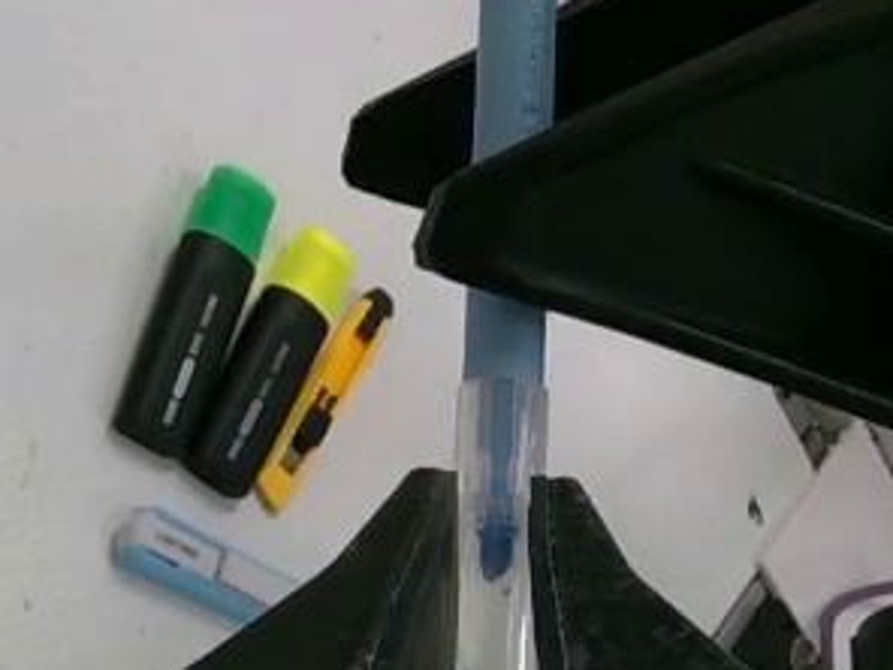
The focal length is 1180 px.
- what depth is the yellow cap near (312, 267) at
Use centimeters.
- 41.1 cm
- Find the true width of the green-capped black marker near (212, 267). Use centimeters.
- 2.5 cm
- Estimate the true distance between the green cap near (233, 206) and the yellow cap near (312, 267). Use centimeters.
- 3.5 cm
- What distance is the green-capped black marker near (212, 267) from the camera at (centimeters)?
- 37.7 cm
